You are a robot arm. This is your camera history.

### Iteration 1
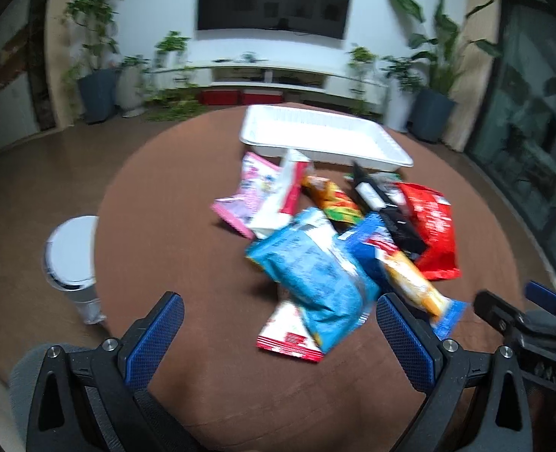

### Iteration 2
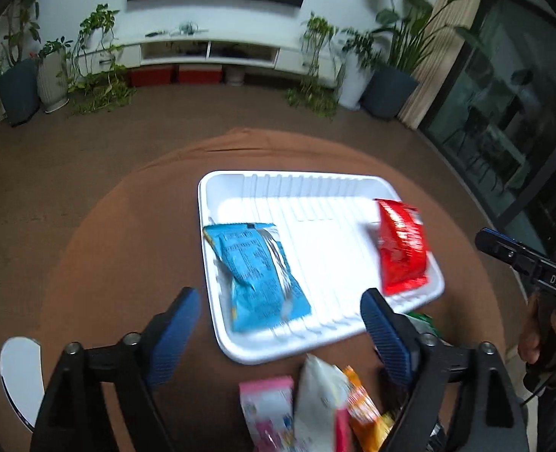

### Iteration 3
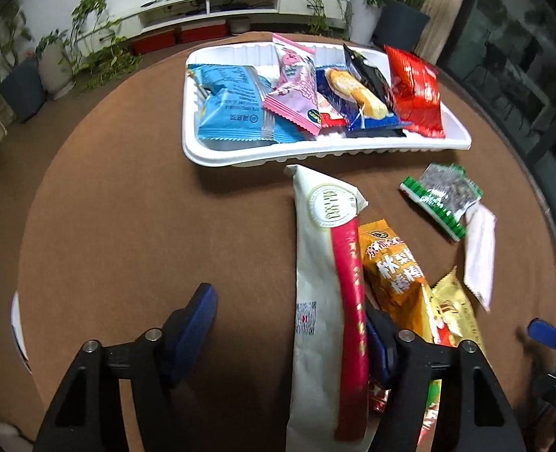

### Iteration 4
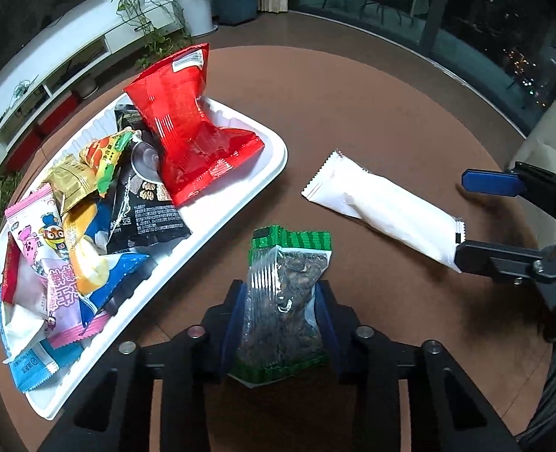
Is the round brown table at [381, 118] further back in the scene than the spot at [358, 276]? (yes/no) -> Yes
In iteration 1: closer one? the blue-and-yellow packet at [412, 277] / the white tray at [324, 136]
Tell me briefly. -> Going with the blue-and-yellow packet.
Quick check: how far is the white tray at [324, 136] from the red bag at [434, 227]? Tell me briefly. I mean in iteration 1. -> Roughly 337 mm.
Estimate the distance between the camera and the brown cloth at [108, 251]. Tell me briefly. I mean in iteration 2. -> About 229 mm.
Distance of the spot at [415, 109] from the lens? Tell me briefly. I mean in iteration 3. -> 218 mm from the camera.
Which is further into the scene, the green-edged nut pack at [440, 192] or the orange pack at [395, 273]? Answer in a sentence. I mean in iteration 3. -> The green-edged nut pack is farther.
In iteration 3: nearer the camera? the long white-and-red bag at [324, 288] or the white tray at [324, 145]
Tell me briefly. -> Closer: the long white-and-red bag
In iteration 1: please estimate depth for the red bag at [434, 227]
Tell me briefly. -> Depth: 241 mm.
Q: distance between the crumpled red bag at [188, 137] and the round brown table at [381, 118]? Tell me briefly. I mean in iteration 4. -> ~167 mm
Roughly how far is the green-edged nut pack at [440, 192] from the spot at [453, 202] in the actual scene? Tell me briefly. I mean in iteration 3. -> About 18 mm apart.
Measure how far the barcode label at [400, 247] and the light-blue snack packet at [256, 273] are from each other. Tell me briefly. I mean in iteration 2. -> Around 206 mm.
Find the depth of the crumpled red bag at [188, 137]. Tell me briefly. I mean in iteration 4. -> Around 138 mm.
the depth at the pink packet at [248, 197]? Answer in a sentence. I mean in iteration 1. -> It's roughly 264 mm from the lens.
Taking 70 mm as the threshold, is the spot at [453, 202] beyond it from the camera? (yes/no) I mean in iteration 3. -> Yes
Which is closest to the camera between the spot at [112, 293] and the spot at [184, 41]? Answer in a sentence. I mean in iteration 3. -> The spot at [112, 293] is nearer the lens.
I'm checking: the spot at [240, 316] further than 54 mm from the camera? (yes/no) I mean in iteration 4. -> Yes
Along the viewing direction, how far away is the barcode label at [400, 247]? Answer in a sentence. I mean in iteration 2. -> I'd estimate 293 mm.
